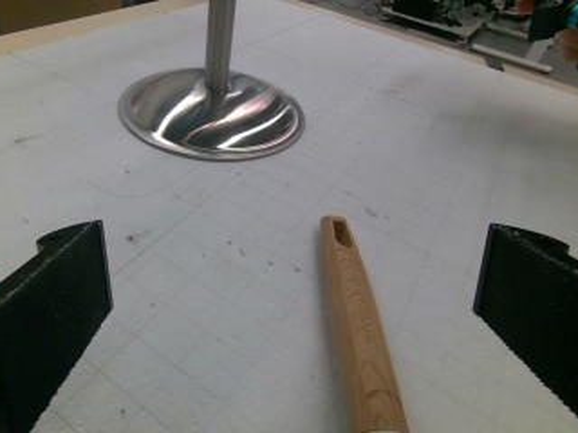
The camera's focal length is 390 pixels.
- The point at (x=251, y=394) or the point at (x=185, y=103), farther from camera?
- The point at (x=185, y=103)
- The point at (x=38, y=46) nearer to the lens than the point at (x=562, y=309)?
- No
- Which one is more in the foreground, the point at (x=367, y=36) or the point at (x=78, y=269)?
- The point at (x=78, y=269)
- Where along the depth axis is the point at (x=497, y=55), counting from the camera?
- 113.0in
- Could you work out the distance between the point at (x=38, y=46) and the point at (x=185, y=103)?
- 7.0in
